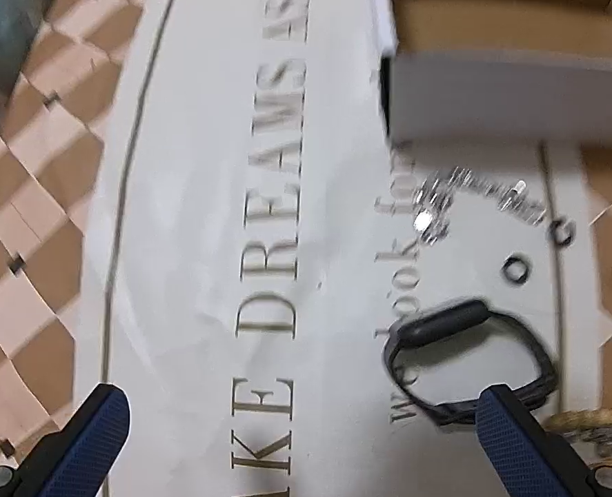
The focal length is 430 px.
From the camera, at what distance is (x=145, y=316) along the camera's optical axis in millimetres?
202

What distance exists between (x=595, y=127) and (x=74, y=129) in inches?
12.13

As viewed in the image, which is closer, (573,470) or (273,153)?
(573,470)

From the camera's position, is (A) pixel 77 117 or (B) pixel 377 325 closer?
(B) pixel 377 325

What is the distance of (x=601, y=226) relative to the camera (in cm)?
17.6

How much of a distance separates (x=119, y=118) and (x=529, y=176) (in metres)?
0.24

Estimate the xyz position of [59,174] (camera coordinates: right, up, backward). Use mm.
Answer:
(-158, 49, -237)

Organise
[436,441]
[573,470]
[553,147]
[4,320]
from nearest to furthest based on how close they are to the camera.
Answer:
1. [573,470]
2. [436,441]
3. [553,147]
4. [4,320]

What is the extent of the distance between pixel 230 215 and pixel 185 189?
3.1 centimetres

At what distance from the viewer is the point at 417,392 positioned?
0.569 feet

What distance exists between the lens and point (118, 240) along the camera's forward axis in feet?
0.71

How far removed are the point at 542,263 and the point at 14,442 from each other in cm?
31.4

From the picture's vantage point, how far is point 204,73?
0.24 m

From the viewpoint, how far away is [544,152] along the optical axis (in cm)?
19.1

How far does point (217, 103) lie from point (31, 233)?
14.4 centimetres

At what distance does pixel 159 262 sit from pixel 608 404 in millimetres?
236

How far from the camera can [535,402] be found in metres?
0.16

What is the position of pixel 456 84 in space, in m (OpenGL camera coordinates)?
(0.061, 0.067, -0.155)

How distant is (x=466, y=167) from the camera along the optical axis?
0.641 ft

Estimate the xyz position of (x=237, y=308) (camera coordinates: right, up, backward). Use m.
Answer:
(-0.032, -0.028, -0.196)

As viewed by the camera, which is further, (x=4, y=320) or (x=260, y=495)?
(x=4, y=320)

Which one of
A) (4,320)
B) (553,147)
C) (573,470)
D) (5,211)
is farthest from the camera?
(5,211)

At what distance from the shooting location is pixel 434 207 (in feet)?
0.63
